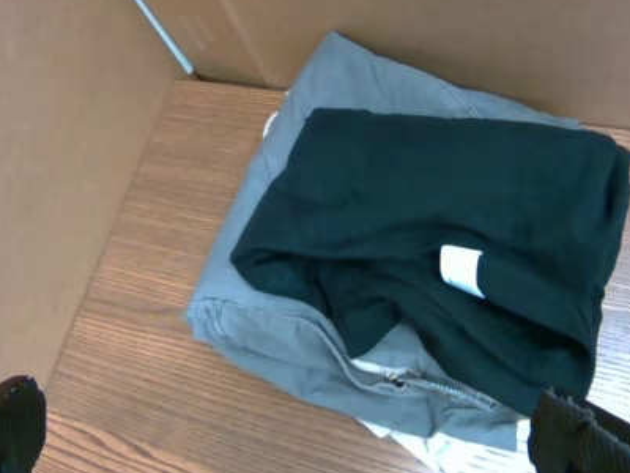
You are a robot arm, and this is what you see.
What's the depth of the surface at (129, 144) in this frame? Depth: 21.0 inches.
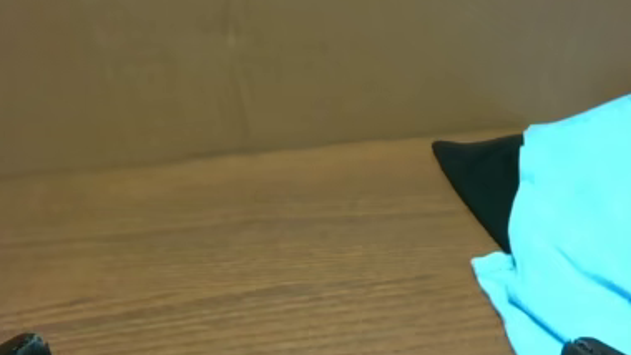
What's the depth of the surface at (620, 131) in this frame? Depth: 20.8 inches.
